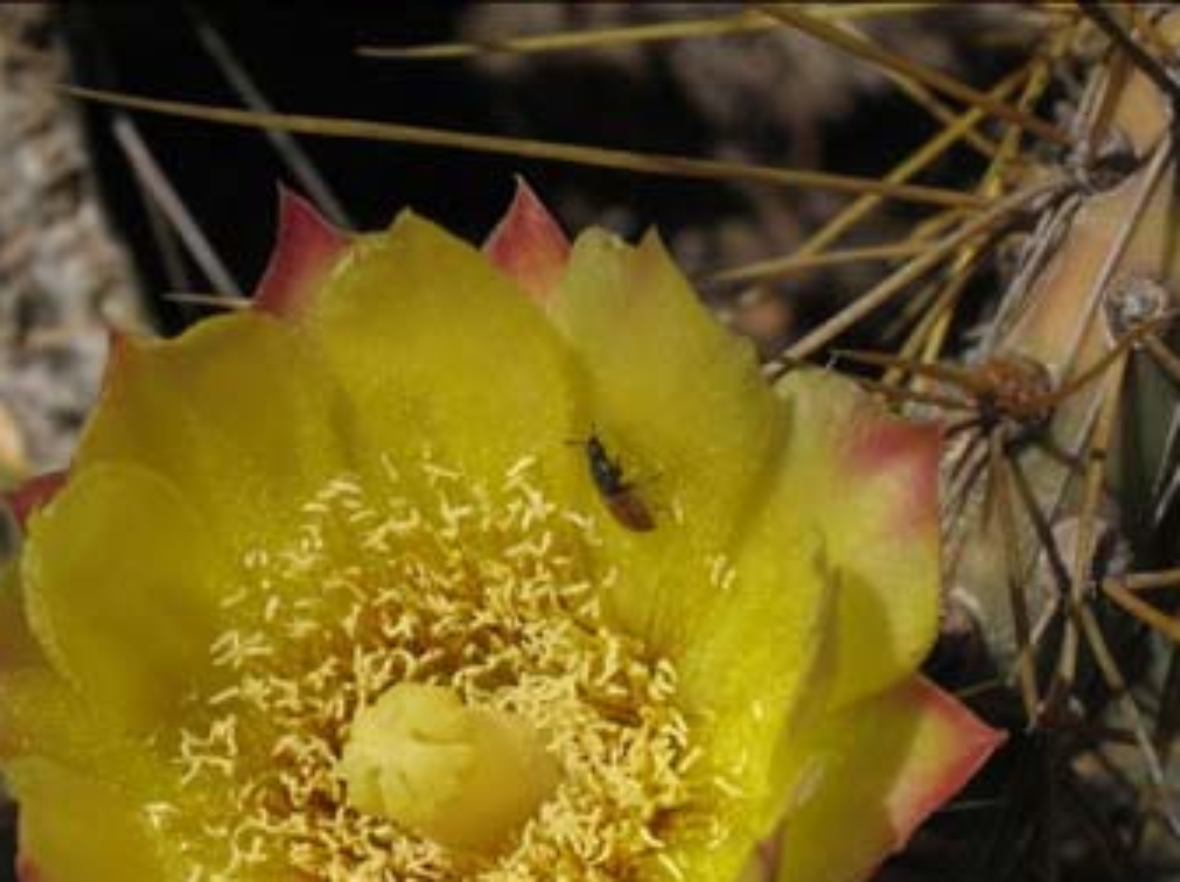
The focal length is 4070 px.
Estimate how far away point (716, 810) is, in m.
0.285
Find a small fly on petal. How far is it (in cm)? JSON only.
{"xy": [618, 488], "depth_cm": 28.2}
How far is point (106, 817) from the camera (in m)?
0.281
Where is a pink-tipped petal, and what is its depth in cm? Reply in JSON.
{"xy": [870, 526], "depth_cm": 26.5}
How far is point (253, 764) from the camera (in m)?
0.299
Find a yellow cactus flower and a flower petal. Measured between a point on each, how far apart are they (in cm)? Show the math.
Yellow cactus flower: pixel (463, 691), depth ≈ 30.2 cm
Flower petal: pixel (663, 425), depth ≈ 27.8 cm
Difference in the image plane ≈ 2.3 cm
Depth difference = 30.2 − 27.8 = 2.4 cm
Straight-line distance = √(difference in the image plane² + depth difference²) = √(2.3² + 2.4²) = 3.3 cm
